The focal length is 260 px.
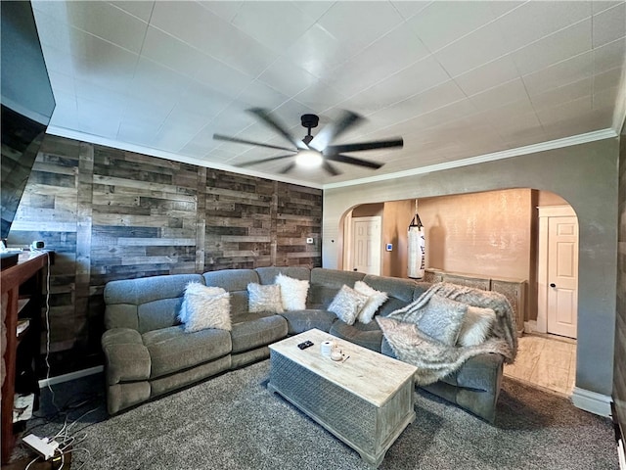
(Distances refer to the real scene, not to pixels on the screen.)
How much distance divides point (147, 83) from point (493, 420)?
3823 mm

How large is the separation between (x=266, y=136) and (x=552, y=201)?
494 cm

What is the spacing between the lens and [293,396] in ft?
7.56

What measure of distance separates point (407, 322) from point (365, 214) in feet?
10.5

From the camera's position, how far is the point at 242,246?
167 inches

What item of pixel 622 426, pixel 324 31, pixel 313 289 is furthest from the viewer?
pixel 313 289

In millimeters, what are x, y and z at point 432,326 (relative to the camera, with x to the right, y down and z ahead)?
(1272, 971, 2717)

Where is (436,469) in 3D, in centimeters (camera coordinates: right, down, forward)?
(82, 156, 171)

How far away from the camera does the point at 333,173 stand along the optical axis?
14.3 feet

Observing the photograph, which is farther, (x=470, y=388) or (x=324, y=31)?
(x=470, y=388)

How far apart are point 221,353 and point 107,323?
124 cm

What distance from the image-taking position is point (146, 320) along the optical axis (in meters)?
2.89

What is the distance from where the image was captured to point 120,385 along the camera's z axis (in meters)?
2.16

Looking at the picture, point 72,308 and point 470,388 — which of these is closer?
point 470,388

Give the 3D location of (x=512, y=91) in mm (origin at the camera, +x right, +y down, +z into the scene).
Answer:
(1448, -1043, 1862)

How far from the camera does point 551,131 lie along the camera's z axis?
8.09ft

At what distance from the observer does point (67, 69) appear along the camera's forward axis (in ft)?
5.67

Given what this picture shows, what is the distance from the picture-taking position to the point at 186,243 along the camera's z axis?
3672 millimetres

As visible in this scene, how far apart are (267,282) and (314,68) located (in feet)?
10.2

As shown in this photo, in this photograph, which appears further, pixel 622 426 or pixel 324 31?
pixel 622 426

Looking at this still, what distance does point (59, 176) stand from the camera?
2771 millimetres

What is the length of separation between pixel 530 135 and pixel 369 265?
12.0 ft

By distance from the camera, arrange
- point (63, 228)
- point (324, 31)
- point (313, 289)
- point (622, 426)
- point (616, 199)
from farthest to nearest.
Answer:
point (313, 289) → point (63, 228) → point (616, 199) → point (622, 426) → point (324, 31)
